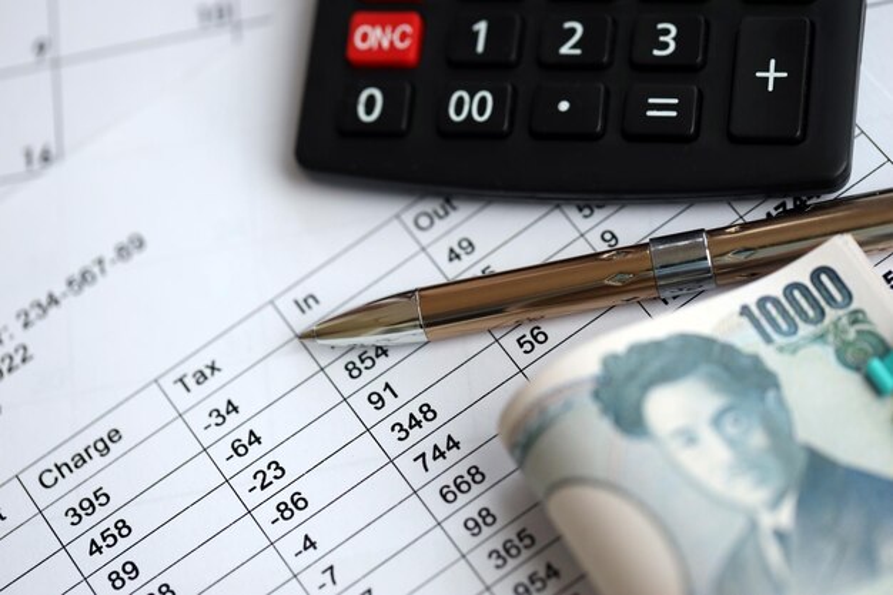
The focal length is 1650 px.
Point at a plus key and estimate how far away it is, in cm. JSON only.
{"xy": [771, 80], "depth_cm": 31.4}
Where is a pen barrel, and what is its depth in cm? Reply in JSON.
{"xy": [537, 293], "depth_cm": 30.9}
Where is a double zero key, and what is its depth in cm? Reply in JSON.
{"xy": [477, 110], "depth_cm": 32.6}
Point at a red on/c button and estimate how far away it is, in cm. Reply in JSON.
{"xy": [385, 40], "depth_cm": 33.5}
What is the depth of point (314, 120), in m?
0.337
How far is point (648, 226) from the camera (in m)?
0.320
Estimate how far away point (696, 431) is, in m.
0.280
